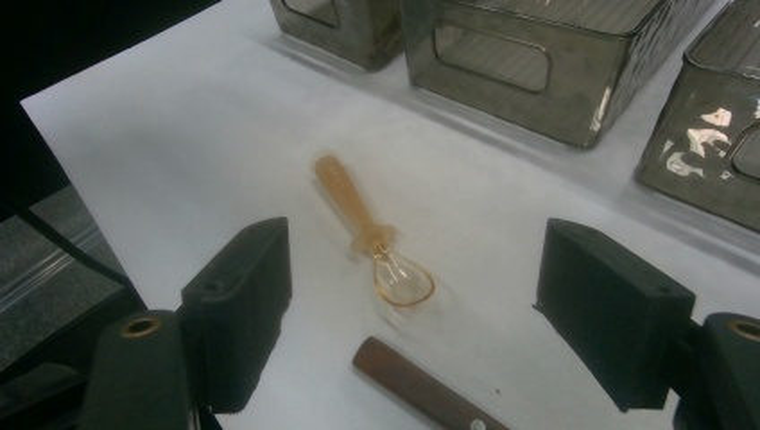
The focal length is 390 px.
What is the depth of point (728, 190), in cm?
18.7
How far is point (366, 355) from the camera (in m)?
0.180
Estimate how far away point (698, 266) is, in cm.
18.8
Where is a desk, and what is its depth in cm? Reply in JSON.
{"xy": [181, 151], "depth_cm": 31.7}
